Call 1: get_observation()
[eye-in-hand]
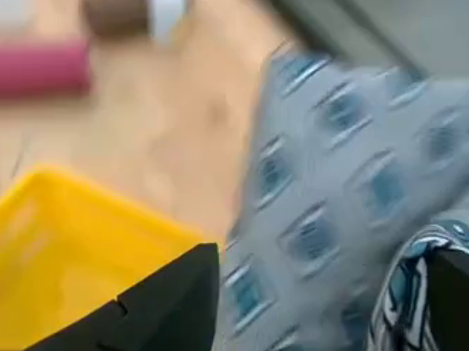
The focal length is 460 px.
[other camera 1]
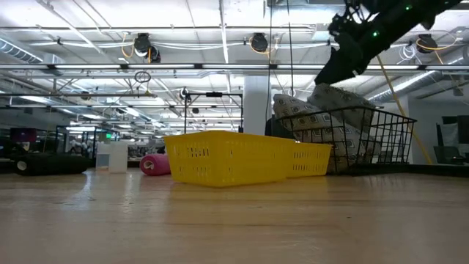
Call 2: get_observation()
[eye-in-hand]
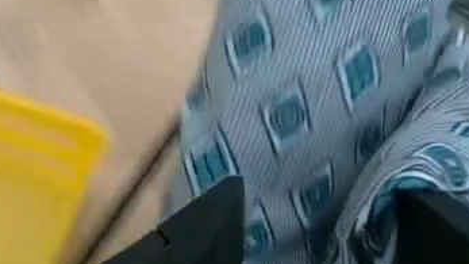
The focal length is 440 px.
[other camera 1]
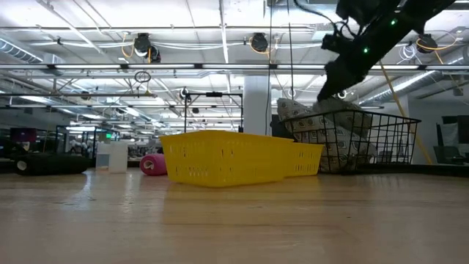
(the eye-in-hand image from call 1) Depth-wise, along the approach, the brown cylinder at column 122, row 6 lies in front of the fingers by 0.39 m.
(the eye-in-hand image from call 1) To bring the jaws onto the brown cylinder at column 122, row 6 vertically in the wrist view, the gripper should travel 0.06 m up.
